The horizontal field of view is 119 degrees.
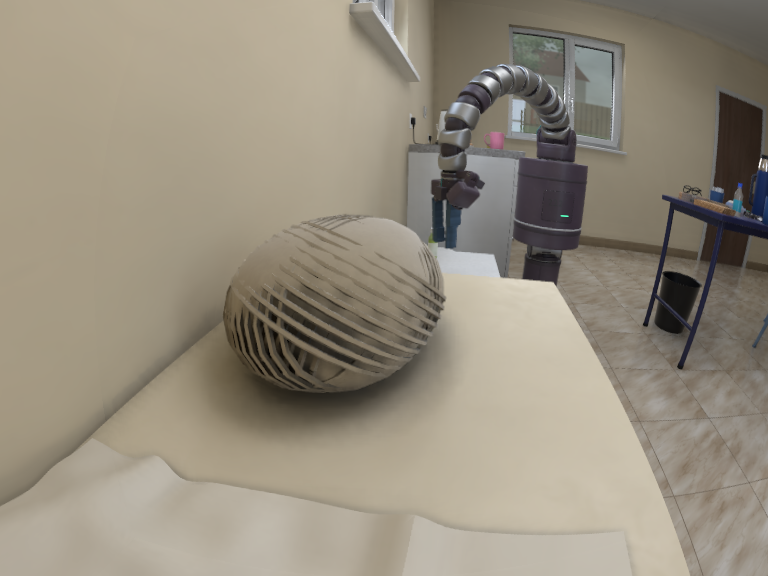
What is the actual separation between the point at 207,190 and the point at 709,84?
476.4 cm

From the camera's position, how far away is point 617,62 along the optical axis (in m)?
2.732

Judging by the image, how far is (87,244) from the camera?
21.8 cm

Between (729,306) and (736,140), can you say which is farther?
(736,140)

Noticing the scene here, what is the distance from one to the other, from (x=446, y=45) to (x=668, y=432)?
3.556 m

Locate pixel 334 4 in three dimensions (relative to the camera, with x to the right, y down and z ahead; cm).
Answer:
(-10.6, -60.6, 62.1)

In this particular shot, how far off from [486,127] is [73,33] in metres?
3.608

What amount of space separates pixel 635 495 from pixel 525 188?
1324mm

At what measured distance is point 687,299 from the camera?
1564 mm

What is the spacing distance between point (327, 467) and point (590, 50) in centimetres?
602.6

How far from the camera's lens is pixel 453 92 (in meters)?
3.192

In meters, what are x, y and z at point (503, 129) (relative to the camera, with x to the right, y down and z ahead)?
(1.161, -1.540, 3.230)

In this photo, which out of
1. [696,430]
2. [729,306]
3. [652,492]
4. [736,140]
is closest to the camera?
[652,492]

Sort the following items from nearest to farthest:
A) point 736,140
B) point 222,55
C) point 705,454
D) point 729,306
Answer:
point 222,55
point 705,454
point 729,306
point 736,140

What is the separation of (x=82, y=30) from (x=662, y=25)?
181.58 inches

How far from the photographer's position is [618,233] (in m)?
3.330

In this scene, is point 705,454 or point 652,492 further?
point 705,454

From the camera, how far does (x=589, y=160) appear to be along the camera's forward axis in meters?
3.142

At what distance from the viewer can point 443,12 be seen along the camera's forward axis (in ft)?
9.474

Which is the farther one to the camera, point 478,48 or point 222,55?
point 478,48

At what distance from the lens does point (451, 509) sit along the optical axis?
0.596ft

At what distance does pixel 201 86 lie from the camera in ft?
1.046

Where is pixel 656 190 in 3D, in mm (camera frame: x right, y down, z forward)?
(2879, -1030, 3061)
